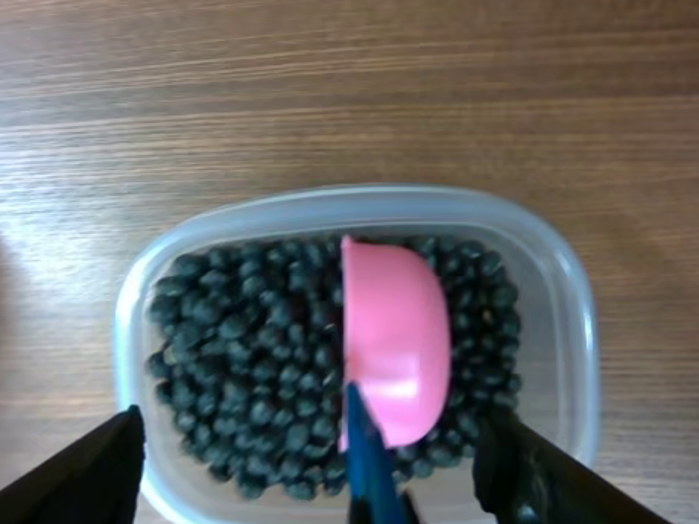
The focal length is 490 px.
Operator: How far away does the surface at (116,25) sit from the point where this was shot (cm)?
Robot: 23.3
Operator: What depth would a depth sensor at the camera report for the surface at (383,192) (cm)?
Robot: 16.2
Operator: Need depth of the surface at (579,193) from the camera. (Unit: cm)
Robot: 22.8
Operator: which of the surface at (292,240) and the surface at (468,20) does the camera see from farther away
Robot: surface at (468,20)
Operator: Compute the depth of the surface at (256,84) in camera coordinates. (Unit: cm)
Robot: 23.2
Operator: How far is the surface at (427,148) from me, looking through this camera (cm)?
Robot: 23.0
